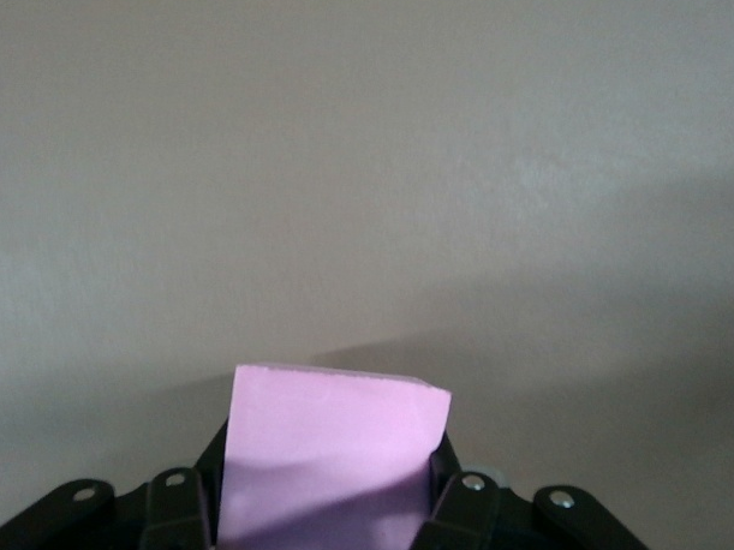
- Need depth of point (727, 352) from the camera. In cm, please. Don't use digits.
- Twenty-three centimetres
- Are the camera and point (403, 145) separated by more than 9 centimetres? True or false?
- True
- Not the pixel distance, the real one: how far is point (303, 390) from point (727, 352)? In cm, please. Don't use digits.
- Twenty-two centimetres
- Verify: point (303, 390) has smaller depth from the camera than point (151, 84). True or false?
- True
